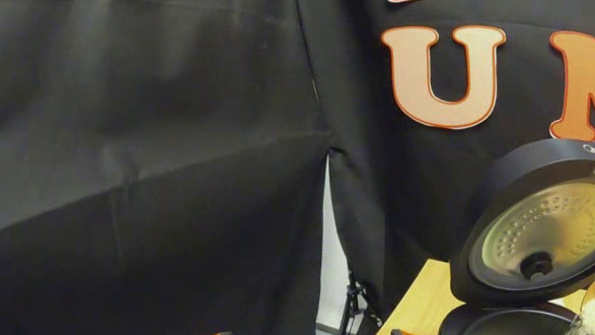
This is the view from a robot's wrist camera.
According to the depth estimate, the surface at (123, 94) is 0.493 meters from the camera.
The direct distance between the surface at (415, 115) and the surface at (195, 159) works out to 0.599 meters.
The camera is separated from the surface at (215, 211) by 0.663 meters.
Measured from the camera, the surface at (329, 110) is 1.034 meters away.
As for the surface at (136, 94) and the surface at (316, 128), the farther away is the surface at (316, 128).
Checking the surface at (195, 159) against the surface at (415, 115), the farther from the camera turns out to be the surface at (415, 115).
